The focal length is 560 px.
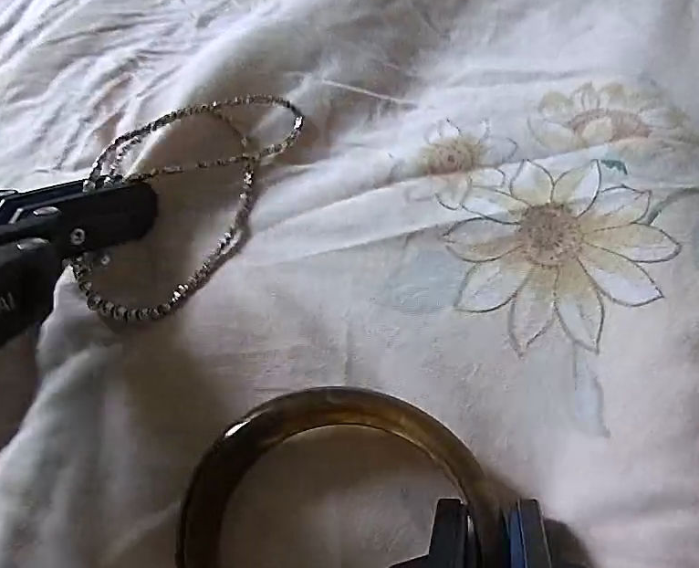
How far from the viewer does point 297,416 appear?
12.9 cm

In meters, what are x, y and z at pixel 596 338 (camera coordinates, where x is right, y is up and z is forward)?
(0.055, -0.011, 0.117)

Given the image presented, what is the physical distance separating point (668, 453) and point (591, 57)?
15.8 cm

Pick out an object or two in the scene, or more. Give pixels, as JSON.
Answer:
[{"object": "chain", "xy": [218, 207]}, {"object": "bangle", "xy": [328, 408]}]

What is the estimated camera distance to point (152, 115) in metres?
0.192

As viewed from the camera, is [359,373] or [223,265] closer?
[359,373]

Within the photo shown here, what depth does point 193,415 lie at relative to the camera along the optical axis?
0.141 m

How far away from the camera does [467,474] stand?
10.7cm

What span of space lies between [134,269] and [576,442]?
0.456ft

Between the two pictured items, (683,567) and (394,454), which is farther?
(394,454)

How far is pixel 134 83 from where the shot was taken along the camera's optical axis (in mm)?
244

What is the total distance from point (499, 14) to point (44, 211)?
0.629 feet

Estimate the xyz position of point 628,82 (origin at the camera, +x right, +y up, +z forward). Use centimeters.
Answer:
(9.4, 7.6, 17.5)

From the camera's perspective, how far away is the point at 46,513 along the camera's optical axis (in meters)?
0.140

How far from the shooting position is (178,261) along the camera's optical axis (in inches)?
6.72

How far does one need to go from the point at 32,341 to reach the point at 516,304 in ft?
0.509

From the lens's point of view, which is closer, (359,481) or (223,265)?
(359,481)

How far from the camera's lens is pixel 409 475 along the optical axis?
4.67 inches
